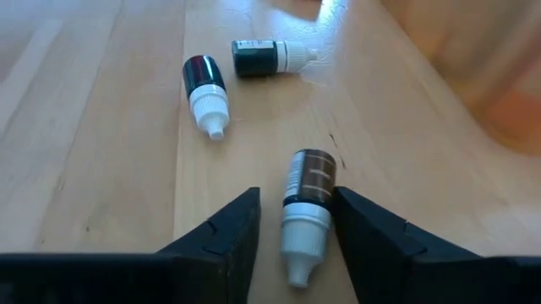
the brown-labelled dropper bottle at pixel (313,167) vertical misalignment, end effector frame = Up 1.9 centimetres
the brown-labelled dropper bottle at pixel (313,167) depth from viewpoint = 9.5 centimetres
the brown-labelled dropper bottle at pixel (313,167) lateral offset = Right 0.4 centimetres
